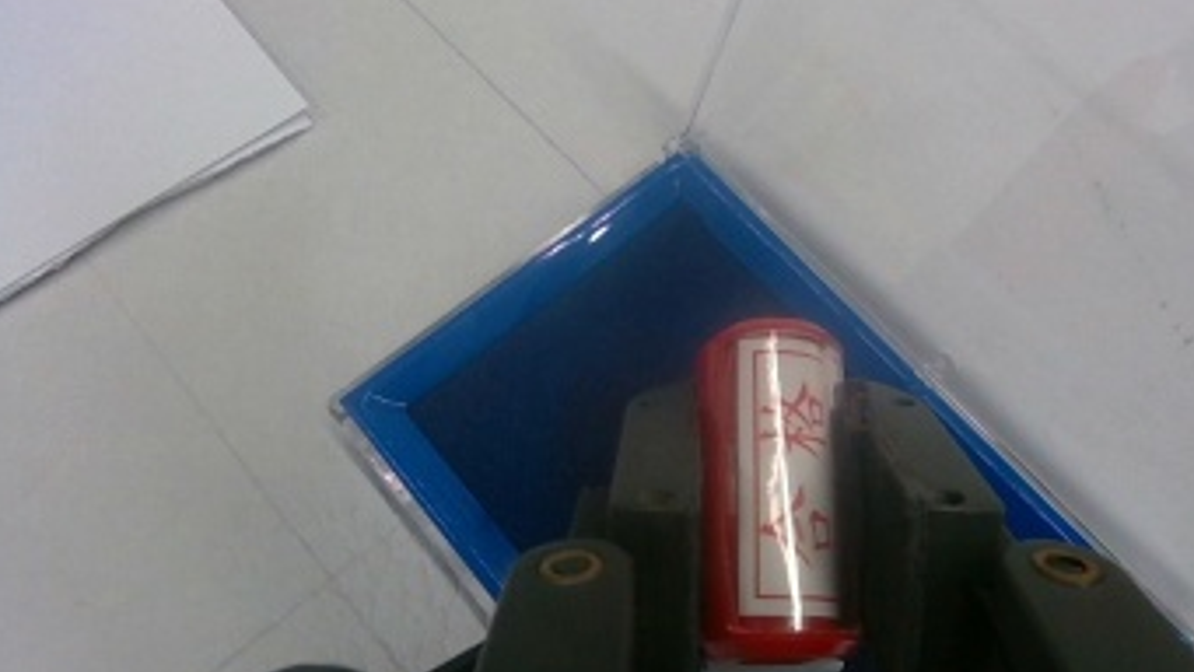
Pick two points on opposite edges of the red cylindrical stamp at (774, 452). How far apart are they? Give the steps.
Physical size ≈ 4.3 cm
Opposite edges: (771, 319), (781, 662)
Size in the image = sqrt((781 - 771)^2 + (662 - 319)^2) = 343 px
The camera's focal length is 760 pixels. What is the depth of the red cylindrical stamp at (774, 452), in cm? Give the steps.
Depth = focal length * physical size / size in the image = 760 * 4.3 / 343 = 9.5 cm
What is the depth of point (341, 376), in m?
0.152
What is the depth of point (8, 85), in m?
0.169
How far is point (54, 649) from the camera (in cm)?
13.5
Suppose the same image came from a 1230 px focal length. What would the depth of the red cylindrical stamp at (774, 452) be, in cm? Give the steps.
Depth = focal length * physical size / size in the image = 1230 * 4.3 / 343 = 15.4 cm
